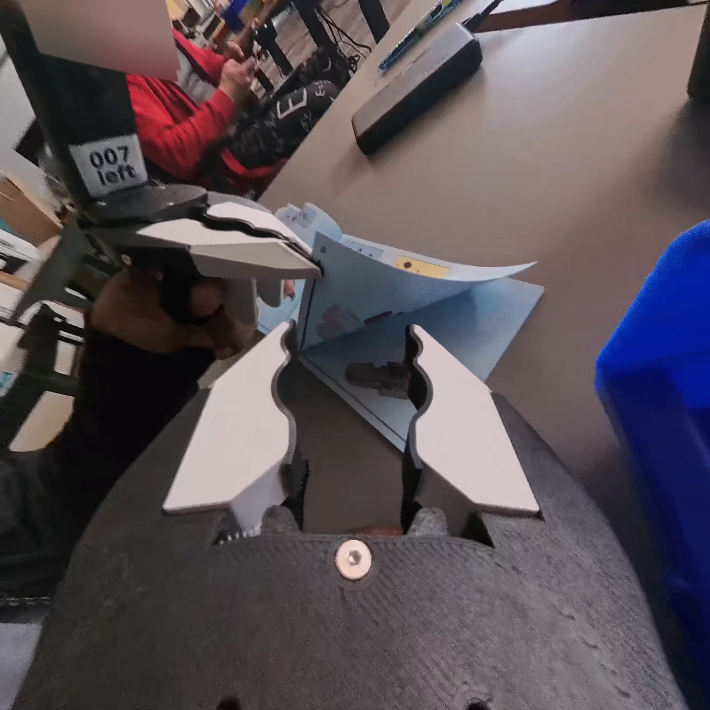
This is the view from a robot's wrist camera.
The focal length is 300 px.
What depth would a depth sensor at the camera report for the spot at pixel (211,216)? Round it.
18 centimeters
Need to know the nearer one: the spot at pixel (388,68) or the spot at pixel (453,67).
the spot at pixel (453,67)
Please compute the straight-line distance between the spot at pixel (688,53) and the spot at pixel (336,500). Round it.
34 centimeters
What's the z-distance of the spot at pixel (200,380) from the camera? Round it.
36 centimeters
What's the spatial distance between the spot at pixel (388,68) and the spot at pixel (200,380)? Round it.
45 centimeters
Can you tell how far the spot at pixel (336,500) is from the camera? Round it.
20 centimeters
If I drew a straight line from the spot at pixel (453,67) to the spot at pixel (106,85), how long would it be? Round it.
27 centimeters
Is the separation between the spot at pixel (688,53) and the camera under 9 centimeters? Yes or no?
no
